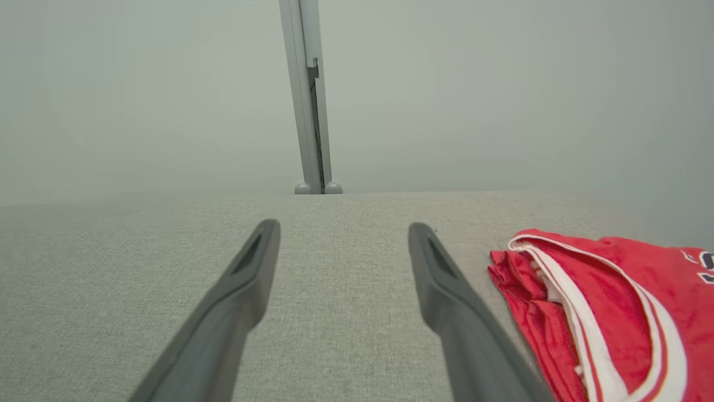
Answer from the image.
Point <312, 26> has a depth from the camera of 591 mm.
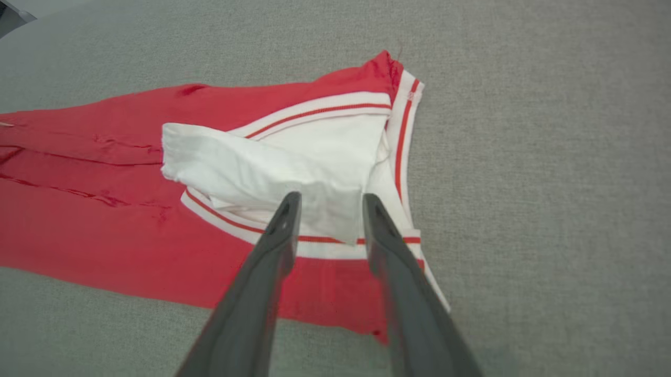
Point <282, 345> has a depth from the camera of 155 mm.
